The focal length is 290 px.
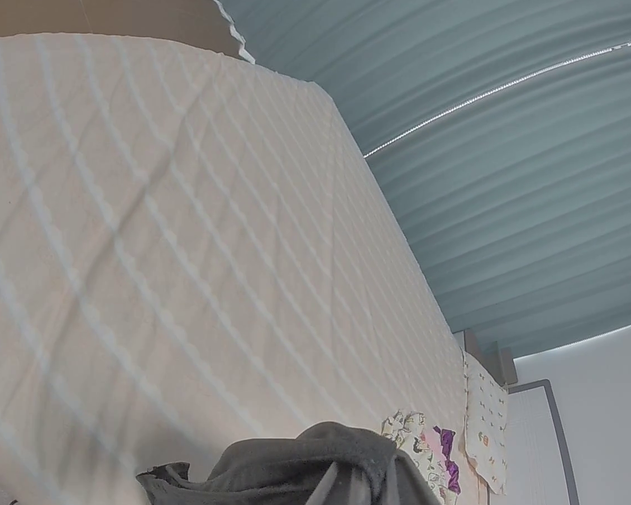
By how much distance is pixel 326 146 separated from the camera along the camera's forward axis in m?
1.01

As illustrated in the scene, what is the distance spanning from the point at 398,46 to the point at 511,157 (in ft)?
2.78

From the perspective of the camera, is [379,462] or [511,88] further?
[511,88]

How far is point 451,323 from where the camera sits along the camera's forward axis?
181.3 cm

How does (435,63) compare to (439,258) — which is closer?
(435,63)

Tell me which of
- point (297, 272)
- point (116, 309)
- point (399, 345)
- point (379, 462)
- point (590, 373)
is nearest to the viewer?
point (379, 462)

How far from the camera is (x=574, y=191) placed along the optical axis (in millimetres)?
1188

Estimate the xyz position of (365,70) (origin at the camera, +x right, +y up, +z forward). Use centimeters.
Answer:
(23.7, 102.0, 149.1)

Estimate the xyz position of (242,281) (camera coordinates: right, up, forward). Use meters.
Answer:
(-0.122, -0.047, 0.486)

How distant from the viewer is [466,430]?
0.98 m

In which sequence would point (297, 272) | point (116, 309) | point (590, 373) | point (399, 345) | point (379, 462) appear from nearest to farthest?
1. point (379, 462)
2. point (116, 309)
3. point (297, 272)
4. point (399, 345)
5. point (590, 373)

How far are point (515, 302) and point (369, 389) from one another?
148.2cm

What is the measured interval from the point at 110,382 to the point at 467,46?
1819 millimetres

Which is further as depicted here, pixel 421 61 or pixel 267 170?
pixel 421 61

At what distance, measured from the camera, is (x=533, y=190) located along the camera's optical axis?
1.30 m

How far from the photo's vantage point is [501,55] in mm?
1160

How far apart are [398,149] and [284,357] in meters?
1.42

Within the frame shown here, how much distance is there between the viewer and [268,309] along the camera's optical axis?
504 mm

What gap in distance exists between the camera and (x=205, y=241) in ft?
1.51

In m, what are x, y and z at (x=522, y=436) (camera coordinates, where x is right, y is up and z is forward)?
(1.073, -0.952, 1.072)

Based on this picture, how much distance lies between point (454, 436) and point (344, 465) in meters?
1.19

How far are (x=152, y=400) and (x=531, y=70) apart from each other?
186.0 cm

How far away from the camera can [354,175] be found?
3.689ft
